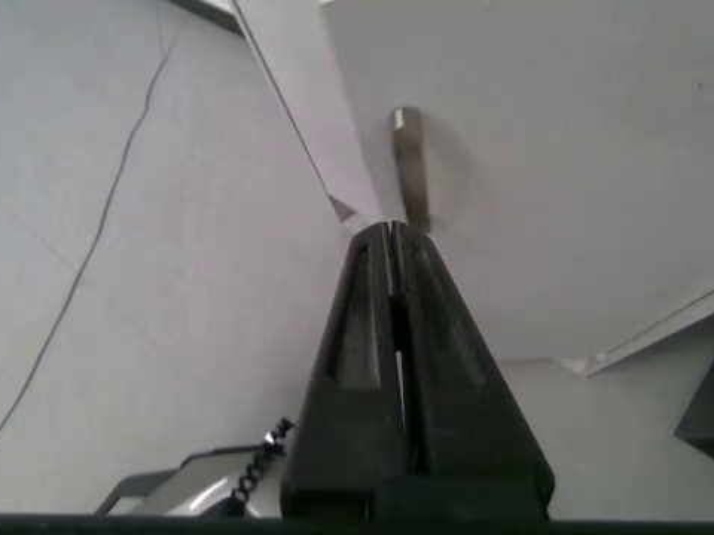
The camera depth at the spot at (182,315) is 1.16 m.
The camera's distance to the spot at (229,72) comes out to 1.34 m.
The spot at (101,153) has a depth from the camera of 1.38 m.
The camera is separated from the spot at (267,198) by 1.21 m.
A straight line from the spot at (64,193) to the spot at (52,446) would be 0.68 m long.
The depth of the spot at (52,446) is 1.12 m.
